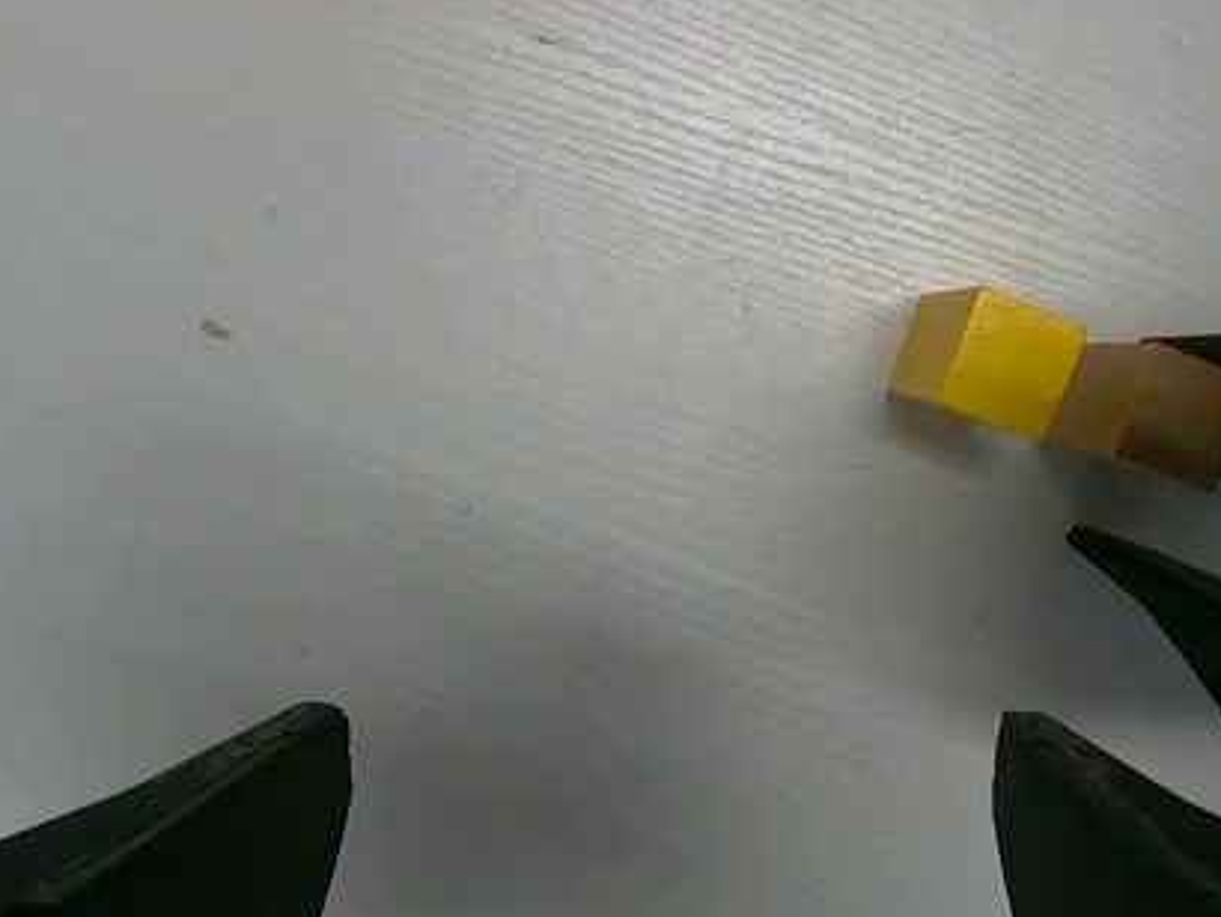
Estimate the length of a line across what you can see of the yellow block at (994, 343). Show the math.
True size ≈ 2.5 cm
Endpoints: (969, 418), (1009, 299)
Apparent size = √((1009 − 969)² + (418 − 299)²) = 126 px
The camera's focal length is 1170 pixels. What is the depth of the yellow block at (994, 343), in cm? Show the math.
Distance from the camera = focal length × true size ÷ apparent size = 1170 × 2.5 ÷ 126 = 23.2 cm
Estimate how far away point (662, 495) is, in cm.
28.8
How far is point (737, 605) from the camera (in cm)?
29.4
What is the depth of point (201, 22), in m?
0.260
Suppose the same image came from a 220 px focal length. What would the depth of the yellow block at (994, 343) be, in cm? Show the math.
Distance from the camera = focal length × true size ÷ apparent size = 220 × 2.5 ÷ 126 = 4.4 cm
